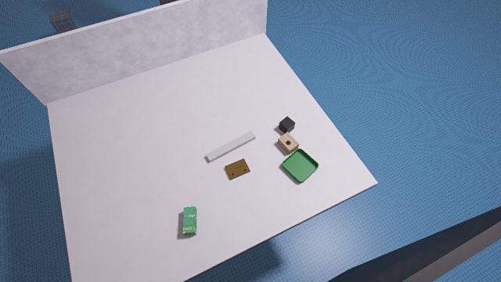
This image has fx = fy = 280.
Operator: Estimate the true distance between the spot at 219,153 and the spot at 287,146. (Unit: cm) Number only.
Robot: 26.9
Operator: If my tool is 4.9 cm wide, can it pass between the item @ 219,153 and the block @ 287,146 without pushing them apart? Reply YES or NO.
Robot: YES
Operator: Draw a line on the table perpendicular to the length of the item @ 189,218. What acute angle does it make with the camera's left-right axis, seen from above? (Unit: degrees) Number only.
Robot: 4
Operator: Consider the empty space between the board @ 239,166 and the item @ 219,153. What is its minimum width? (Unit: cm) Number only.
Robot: 4.7
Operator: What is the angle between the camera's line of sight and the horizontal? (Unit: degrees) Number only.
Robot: 59
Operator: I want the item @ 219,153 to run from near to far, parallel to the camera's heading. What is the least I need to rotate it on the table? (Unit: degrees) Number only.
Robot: 59
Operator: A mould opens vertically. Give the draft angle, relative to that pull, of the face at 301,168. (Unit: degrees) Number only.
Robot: 90
